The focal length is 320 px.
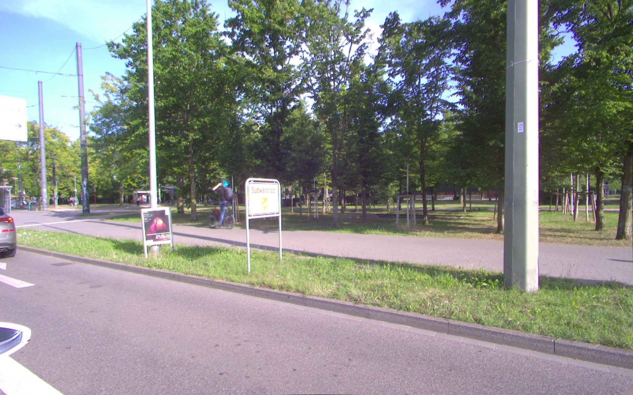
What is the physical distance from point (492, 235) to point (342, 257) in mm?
5562

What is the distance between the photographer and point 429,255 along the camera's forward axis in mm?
7141

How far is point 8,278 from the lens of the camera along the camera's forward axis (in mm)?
6561

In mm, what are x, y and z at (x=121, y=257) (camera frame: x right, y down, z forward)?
(-4914, 1316, 8120)

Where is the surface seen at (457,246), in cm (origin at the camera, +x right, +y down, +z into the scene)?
(352, 104, 812)

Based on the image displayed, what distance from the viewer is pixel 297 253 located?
25.7 feet

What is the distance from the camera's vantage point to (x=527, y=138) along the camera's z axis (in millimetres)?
4547

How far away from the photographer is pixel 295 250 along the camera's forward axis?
8146mm

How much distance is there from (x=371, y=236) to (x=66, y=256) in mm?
8786

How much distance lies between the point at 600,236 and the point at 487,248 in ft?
15.3

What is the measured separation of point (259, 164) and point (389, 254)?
25.2 feet

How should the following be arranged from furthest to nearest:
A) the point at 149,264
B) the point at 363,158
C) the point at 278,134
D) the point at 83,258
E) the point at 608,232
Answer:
the point at 363,158
the point at 278,134
the point at 608,232
the point at 83,258
the point at 149,264

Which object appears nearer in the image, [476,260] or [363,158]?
[476,260]

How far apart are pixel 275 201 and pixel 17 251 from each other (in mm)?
8227

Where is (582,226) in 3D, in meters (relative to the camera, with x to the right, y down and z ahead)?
(10.52, 0.89, 12.85)

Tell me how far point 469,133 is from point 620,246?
4.56 meters

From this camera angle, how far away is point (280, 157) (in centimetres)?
1407

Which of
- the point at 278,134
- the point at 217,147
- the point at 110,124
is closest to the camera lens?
the point at 278,134

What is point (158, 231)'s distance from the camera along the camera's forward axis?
8.23 metres

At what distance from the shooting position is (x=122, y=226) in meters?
15.3

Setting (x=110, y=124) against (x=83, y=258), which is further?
(x=110, y=124)

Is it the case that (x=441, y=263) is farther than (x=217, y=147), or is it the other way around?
(x=217, y=147)

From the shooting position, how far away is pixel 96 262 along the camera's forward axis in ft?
26.6
